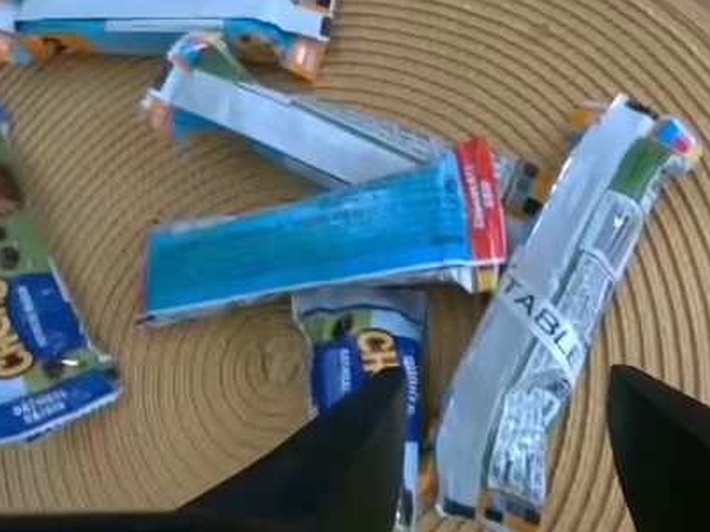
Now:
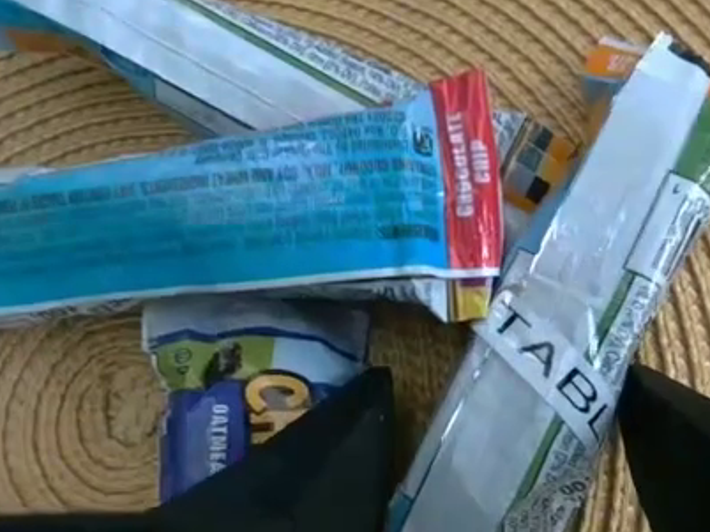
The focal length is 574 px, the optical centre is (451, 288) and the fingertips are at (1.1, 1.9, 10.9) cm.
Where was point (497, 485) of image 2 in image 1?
[500, 375]
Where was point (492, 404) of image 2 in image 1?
[499, 333]
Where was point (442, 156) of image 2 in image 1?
[463, 192]
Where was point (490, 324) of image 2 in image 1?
[500, 289]
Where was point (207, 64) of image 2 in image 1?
[317, 145]
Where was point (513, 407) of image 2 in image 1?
[510, 333]
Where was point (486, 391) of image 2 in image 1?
[496, 326]
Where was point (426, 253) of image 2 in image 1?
[457, 252]
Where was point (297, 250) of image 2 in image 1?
[380, 255]
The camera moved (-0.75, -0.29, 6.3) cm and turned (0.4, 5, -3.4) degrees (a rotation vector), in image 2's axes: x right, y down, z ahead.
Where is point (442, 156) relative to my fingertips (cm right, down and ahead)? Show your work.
Same point in image 1: (463, 192)
Lens distortion: small
Without the rotation = (463, 192) rotated by (-0.4, -5, 3.4) degrees = (418, 195)
Parallax in y = 195 − 156 = 39 px
Pixels from centre = 195 − 288 = -93 px
Depth = (focal length × move down − pixels from centre × move ahead) ÷ parallax = (574 × (-0.29) − (-93) × 6.3) ÷ 39 = (-166.46 − (-585.9)) ÷ 39 = 419.44 ÷ 39 = 10.8 cm
Right of the camera = (x − centre x) × depth ÷ focal length = (442 − 451) × 10.8 ÷ 574 = -0.2 cm
Down from the camera = (y − centre y) × depth ÷ focal length = (156 − 288) × 10.8 ÷ 574 = -2.5 cm
Offset = (right, down, depth) − fingertips = (-0.2, -2.5, 10.8) − (1.1, 1.9, 10.9) = (-1.3, -4.4, -0.1) cm
Between the fingers? no
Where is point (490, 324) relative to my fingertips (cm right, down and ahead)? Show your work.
Same point in image 1: (500, 289)
Lens distortion: small
Without the rotation = (500, 289) rotated by (-0.4, -5, 3.4) degrees = (450, 294)
Parallax in x = 450 − 490 = -40 px
Pixels from centre = 450 − 451 = -1 px
Depth = (focal length × move right − pixels from centre × move ahead) ÷ parallax = (574 × (-0.75) − (-1) × 6.3) ÷ (-40) = (-430.5 − (-6.3)) ÷ (-40) = -424.2 ÷ (-40) = 10.6 cm
Right of the camera = (x − centre x) × depth ÷ focal length = (490 − 451) × 10.6 ÷ 574 = 0.7 cm
Down from the camera = (y − centre y) × depth ÷ focal length = (324 − 288) × 10.6 ÷ 574 = 0.7 cm
Offset = (right, down, depth) − fingertips = (0.7, 0.7, 10.6) − (1.1, 1.9, 10.9) = (-0.4, -1.2, -0.3) cm
Between the fingers? maybe
